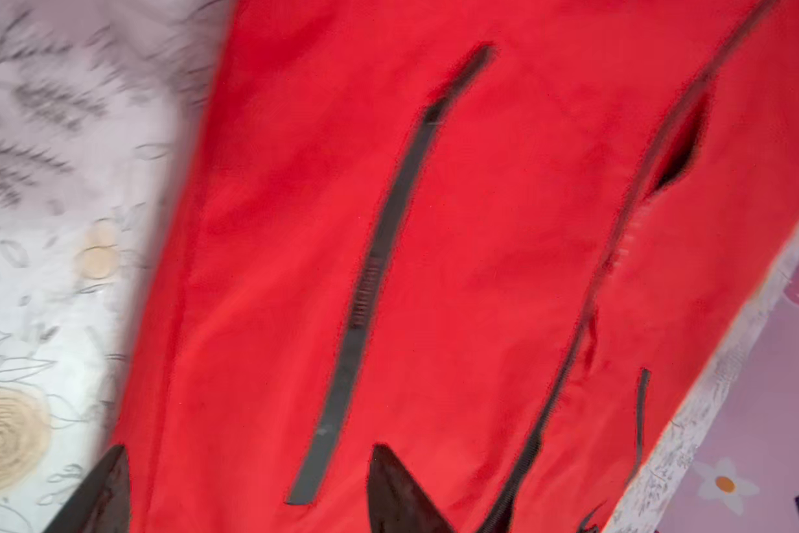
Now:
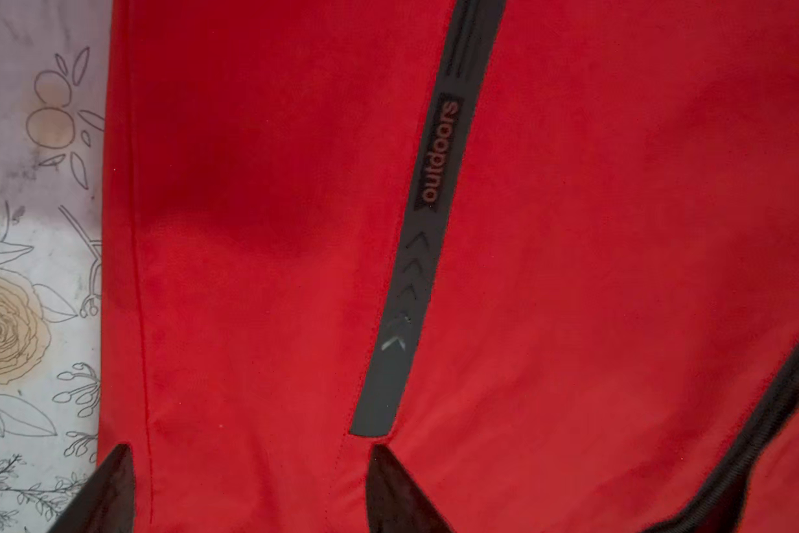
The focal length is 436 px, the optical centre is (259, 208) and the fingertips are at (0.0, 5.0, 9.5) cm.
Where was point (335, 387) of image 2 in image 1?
[280, 468]
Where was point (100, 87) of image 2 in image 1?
[145, 236]
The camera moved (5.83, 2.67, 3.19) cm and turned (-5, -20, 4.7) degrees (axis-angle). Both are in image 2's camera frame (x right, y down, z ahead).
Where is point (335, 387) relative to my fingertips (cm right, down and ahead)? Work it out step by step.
Same point in image 1: (280, 468)
Lens distortion: small
Without the rotation = (280, 468) rotated by (5, 20, -4.7) degrees = (458, 430)
Disparity in x = 458 - 335 = 123 px
Pixels from centre = 458 - 259 = 199 px
Depth = (focal length * move right - pixels from centre * move ahead) / disparity = (436 * 5.83 - 199 * 3.19) / 123 = (2541.88 - 634.81) / 123 = 1907.07 / 123 = 15.5 cm
Right of the camera: about 2.7 cm
Down from the camera: about 5.9 cm
Offset = (right, down, depth) - fingertips = (2.7, 5.9, 15.5) - (0.0, 5.0, 9.5) = (2.7, 0.9, 6.0) cm
Would closing now pinch that exact spot? no
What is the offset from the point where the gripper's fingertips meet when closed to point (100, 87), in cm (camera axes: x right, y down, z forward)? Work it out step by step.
Same point in image 1: (145, 236)
Lens distortion: small
Without the rotation = (145, 236) rotated by (5, 20, -4.7) degrees = (301, 200)
Disparity in x = 301 - 100 = 201 px
Pixels from centre = 301 - 259 = 42 px
Depth = (focal length * move right - pixels from centre * move ahead) / disparity = (436 * 5.83 - 42 * 3.19) / 201 = (2541.88 - 133.98) / 201 = 2407.9 / 201 = 12.0 cm
Right of the camera: about -4.4 cm
Down from the camera: about -3.1 cm
Offset = (right, down, depth) - fingertips = (-4.4, -3.1, 12.0) - (0.0, 5.0, 9.5) = (-4.4, -8.1, 2.5) cm
Would closing now pinch that exact spot? no
